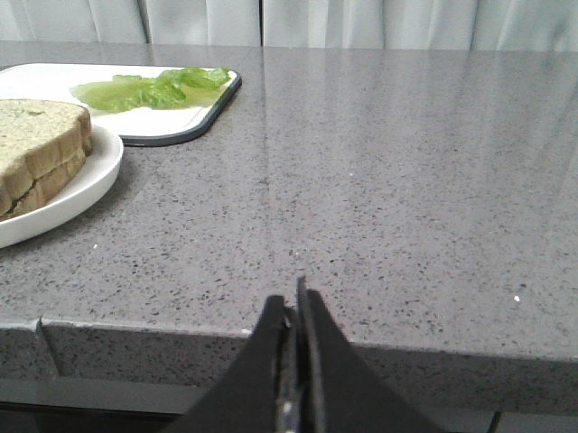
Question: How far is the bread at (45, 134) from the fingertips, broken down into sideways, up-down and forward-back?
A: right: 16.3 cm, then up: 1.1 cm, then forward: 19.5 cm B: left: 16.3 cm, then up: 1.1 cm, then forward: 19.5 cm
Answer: B

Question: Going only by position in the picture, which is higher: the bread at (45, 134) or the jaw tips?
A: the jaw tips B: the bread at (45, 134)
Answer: B

